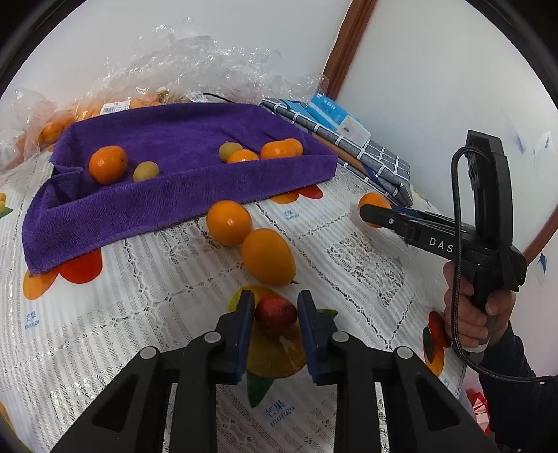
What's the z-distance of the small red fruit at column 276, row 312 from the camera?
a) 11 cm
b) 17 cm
a
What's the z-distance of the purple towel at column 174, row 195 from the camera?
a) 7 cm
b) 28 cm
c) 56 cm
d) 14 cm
d
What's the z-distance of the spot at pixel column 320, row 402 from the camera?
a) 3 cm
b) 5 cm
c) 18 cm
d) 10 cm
d
